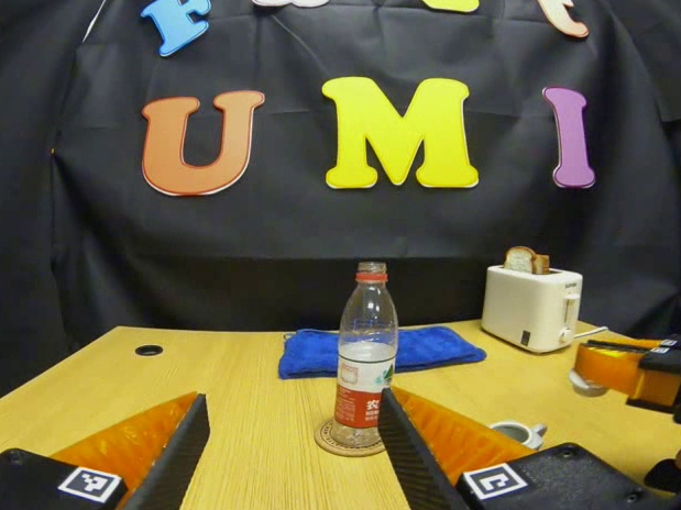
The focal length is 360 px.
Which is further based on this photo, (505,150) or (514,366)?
(505,150)

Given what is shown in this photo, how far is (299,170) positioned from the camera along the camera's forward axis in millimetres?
682

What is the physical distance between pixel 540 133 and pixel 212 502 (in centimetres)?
91.6

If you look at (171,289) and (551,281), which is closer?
(551,281)

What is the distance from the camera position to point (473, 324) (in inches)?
28.48

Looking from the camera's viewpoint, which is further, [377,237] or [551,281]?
[377,237]

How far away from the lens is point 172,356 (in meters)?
0.511

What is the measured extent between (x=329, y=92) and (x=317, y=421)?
0.689 metres

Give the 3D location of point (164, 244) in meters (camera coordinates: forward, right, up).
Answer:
(0.653, -0.361, 0.024)

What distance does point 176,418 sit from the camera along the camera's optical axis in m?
0.113

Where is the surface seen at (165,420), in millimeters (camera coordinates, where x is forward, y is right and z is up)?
(109, -65, -74)

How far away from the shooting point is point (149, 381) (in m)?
0.410

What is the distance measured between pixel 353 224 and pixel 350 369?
437 mm

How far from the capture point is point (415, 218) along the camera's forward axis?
0.699 meters

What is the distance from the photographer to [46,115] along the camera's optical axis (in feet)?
1.757

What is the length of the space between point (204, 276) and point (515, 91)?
0.847 m

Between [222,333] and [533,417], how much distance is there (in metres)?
0.576

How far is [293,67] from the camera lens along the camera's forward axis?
0.677 metres

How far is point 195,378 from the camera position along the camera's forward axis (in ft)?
1.451

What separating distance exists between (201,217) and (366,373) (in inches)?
20.49

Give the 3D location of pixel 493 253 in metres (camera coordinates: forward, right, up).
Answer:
(0.718, 0.339, 0.003)
